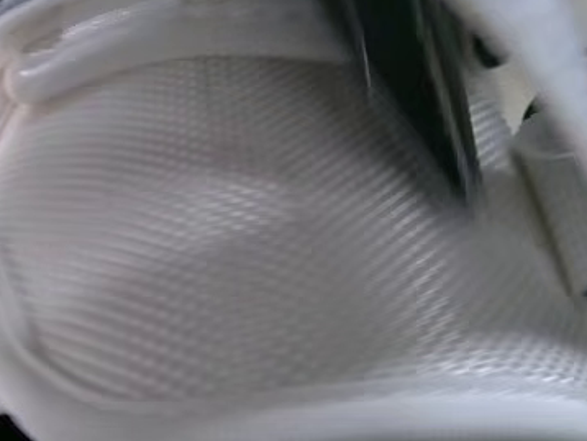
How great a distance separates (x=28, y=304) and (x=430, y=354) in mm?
41

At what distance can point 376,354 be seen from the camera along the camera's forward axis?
0.06 m

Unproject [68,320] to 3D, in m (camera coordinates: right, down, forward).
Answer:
(-0.023, 0.010, 0.063)

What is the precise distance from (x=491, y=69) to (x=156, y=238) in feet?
0.15

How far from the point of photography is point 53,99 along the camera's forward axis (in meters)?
0.08

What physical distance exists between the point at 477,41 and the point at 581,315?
0.03 m

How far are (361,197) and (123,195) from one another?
0.03m

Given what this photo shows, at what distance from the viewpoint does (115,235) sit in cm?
6.7

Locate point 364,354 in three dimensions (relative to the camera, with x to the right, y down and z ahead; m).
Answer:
(0.007, 0.013, 0.061)

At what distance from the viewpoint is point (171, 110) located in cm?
7.4

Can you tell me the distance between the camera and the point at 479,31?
0.256 feet

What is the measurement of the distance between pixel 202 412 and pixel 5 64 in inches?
2.17

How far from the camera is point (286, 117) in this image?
73mm

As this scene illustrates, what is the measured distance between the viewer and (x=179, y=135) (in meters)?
0.07

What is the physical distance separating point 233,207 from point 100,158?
0.02m

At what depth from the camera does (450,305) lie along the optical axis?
6.6 centimetres

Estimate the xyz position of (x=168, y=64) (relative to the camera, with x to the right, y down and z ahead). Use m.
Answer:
(-0.015, -0.019, 0.078)

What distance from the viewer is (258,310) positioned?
0.06 metres
